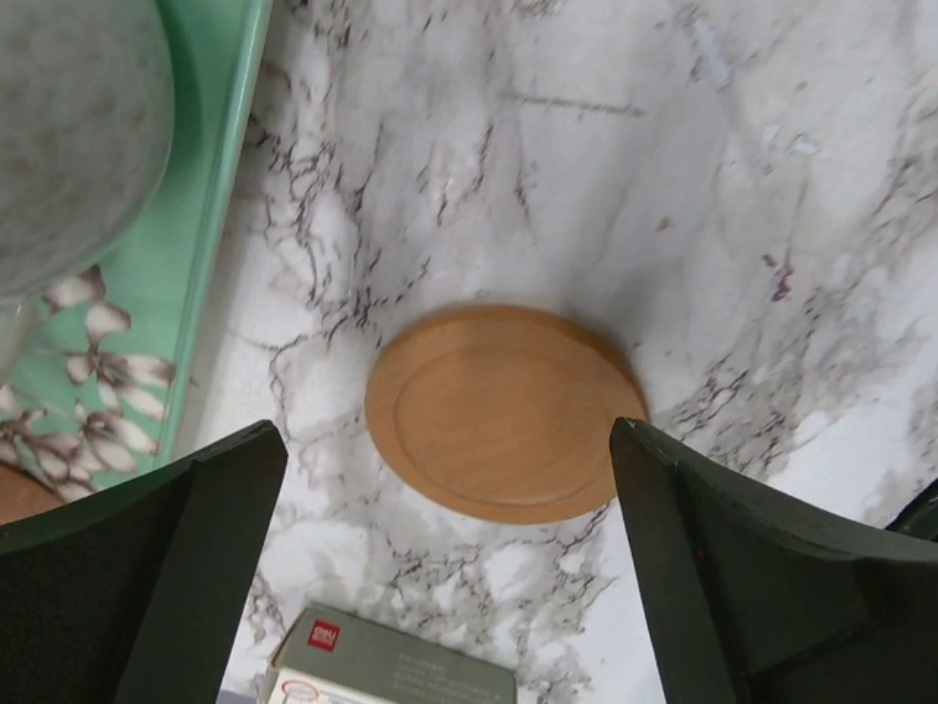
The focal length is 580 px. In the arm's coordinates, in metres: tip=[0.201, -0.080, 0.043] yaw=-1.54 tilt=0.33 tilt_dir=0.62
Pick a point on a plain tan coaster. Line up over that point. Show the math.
Plain tan coaster: at (493, 402)
Spot straight below the gripper: (465, 373)
Error right in the image ≈ 0.008 m
Error up in the image ≈ -0.011 m
Image right, in the arm's axes = (cos(yaw), sin(yaw)) = (cos(-1.54), sin(-1.54)) = (0.031, -1.000)
Image up, in the arm's axes = (-sin(yaw), cos(yaw)) = (1.000, 0.031)
Move = error right × image right + error up × image up = 0.008 × (0.031, -1.000) + (-0.011) × (1.000, 0.031) = (-0.011, -0.008) m
New position = tip + move = (0.201, -0.080) + (-0.011, -0.008) = (0.190, -0.088) m
Distance to move = √((-0.011)² + (-0.008)²) = 0.014 m
Lined up already (within 0.02 m)? 0.014 < 0.02, so yes
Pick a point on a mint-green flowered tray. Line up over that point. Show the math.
Mint-green flowered tray: at (93, 396)
Spot straight below the gripper: (465, 373)
Error right in the image ≈ -0.141 m
Error up in the image ≈ -0.030 m
Image right, in the arm's axes = (cos(yaw), sin(yaw)) = (cos(-1.54), sin(-1.54)) = (0.031, -1.000)
Image up, in the arm's axes = (-sin(yaw), cos(yaw)) = (1.000, 0.031)
Move = error right × image right + error up × image up = -0.141 × (0.031, -1.000) + (-0.030) × (1.000, 0.031) = (-0.034, 0.140) m
New position = tip + move = (0.201, -0.080) + (-0.034, 0.140) = (0.167, 0.060) m
Distance to move = √((-0.034)² + 0.140²) = 0.144 m
Lined up already (within 0.02 m)? 0.144 ≥ 0.02, so no
